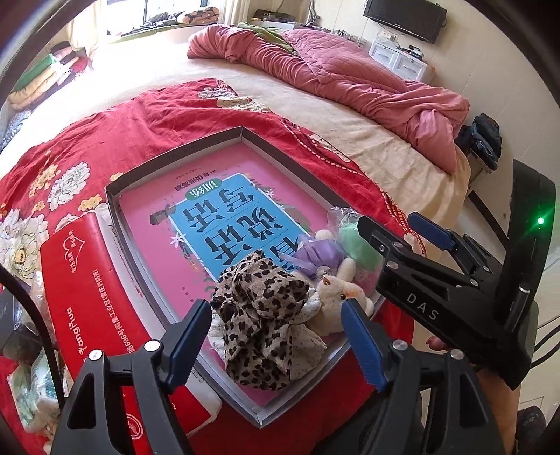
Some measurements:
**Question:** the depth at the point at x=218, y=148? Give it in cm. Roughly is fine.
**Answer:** 29 cm

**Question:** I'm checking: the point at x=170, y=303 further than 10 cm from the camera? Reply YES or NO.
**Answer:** YES

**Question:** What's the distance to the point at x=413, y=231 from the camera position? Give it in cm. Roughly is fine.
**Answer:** 27 cm

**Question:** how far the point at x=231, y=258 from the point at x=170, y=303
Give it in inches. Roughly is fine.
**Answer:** 3 in

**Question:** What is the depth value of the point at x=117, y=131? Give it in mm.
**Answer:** 306 mm

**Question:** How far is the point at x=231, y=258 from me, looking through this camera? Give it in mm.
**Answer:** 212 mm

